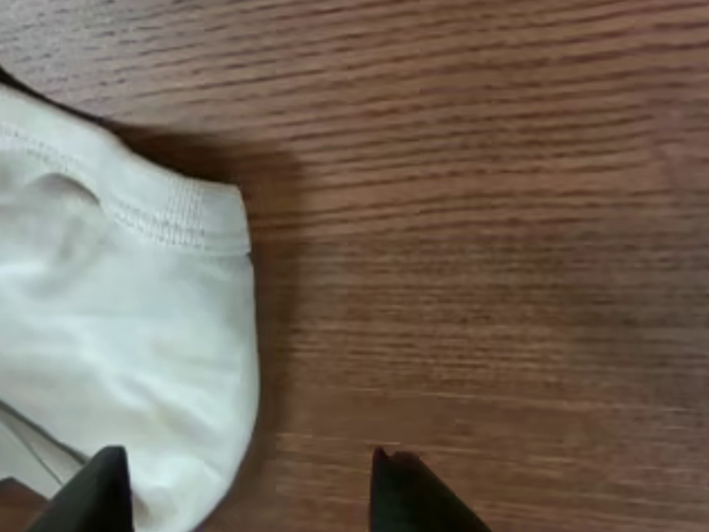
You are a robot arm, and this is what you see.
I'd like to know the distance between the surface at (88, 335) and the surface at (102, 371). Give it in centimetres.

1.1cm.

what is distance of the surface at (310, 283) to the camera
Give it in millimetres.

164mm.

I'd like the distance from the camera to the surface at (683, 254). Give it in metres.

0.146m.

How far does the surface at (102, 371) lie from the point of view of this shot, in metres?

0.179m.

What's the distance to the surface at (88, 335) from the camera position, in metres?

0.174m.

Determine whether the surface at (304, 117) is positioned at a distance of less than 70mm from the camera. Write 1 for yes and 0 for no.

0

